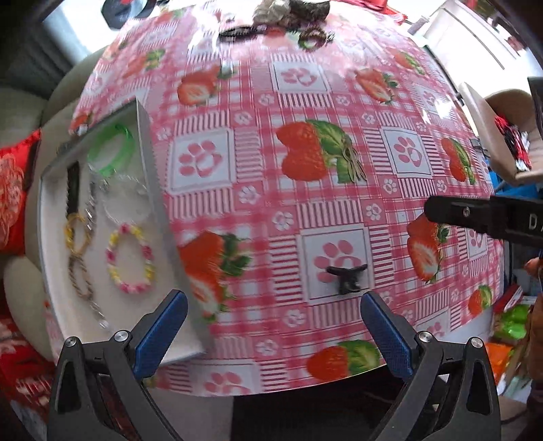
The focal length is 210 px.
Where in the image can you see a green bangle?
(113, 149)

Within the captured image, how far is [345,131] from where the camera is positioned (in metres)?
0.217

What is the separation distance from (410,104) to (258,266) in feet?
1.083

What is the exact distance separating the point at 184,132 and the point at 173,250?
0.137m

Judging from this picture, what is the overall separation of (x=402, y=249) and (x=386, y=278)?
0.038 m

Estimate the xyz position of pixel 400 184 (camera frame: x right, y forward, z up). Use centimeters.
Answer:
(15.1, 21.2, 5.6)

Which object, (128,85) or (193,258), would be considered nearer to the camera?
(193,258)

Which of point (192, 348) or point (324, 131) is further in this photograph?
point (324, 131)

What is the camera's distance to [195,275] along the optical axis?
0.622ft

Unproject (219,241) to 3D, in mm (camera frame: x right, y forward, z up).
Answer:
(-52, 195, -9)

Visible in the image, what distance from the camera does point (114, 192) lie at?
189 mm

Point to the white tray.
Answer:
(50, 237)

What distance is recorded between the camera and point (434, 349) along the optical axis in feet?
0.177

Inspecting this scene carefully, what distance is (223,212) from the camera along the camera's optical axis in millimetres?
198

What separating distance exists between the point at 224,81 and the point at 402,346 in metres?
0.314

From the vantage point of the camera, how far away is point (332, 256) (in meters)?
0.198

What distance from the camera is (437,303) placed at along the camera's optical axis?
195mm

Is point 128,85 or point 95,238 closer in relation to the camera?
point 95,238

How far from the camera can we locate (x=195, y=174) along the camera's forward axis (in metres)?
0.202
